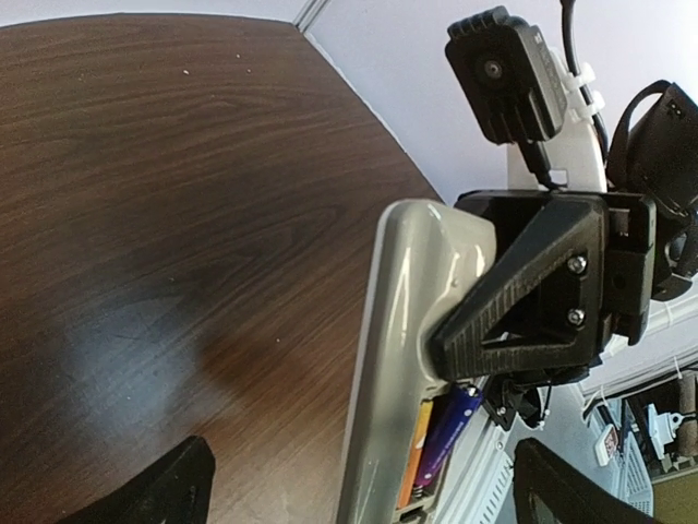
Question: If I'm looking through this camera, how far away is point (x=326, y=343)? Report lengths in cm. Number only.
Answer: 34.1

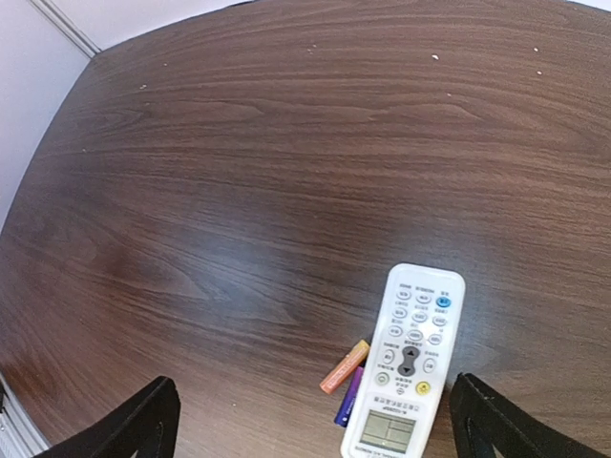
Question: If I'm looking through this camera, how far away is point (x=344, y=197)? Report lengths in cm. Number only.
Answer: 25.0

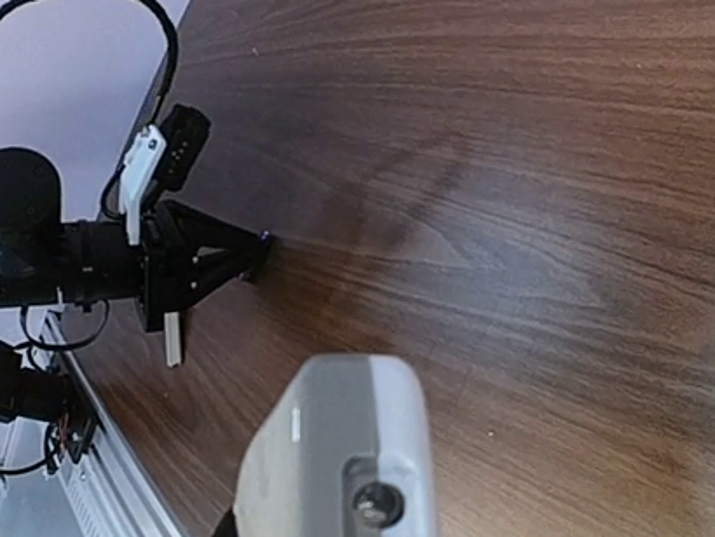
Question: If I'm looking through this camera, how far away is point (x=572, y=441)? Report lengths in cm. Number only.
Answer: 24.8

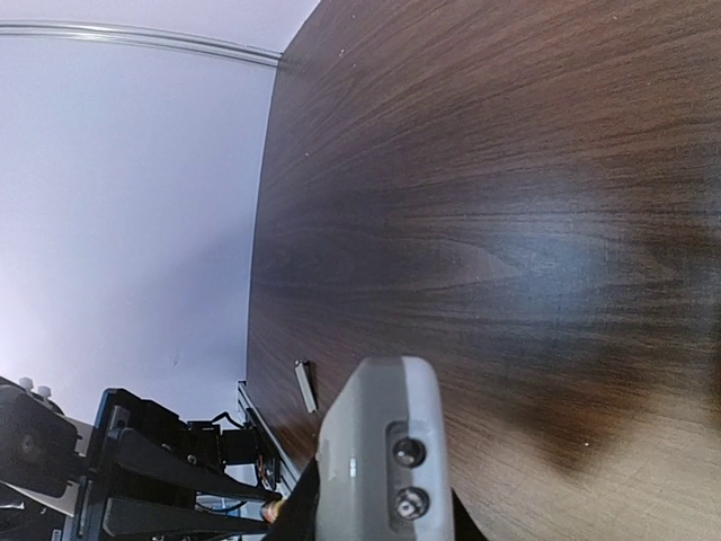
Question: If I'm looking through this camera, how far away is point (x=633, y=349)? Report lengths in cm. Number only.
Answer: 12.6

